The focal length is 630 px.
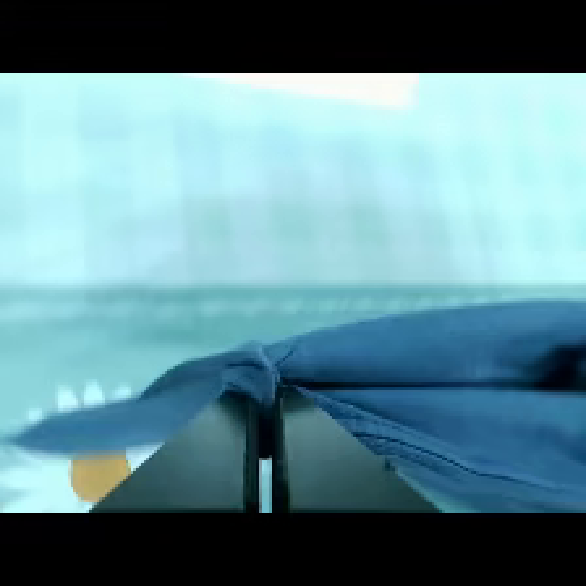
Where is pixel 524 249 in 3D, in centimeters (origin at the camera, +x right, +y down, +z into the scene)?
(26.1, -5.6, 65.2)

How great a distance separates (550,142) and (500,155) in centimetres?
9.0

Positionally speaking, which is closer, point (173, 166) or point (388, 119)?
point (173, 166)

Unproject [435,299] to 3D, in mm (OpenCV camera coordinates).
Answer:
(149, -3, 576)

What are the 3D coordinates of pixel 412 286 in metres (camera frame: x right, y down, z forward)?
(0.125, -0.015, 0.568)

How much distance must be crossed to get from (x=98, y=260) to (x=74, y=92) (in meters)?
0.127

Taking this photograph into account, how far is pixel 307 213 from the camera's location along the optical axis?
1.743 feet

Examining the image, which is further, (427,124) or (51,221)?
(427,124)

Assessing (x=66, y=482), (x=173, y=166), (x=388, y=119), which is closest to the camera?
(x=66, y=482)

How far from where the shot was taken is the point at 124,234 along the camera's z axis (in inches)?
17.76

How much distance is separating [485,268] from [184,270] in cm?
31.3

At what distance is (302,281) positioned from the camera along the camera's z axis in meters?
0.514

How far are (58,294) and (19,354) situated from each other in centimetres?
4.8

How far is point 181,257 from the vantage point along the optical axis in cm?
46.8

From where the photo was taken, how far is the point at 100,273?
1.436 ft

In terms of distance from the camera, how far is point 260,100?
1.753ft

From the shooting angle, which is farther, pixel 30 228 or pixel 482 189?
pixel 482 189

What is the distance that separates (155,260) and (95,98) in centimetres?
12.9

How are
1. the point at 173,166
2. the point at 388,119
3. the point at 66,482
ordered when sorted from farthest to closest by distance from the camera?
1. the point at 388,119
2. the point at 173,166
3. the point at 66,482

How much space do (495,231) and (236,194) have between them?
0.290m

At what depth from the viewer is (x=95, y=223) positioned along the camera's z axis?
443 millimetres

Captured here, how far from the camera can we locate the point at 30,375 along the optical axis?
39.5cm

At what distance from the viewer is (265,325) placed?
486 mm
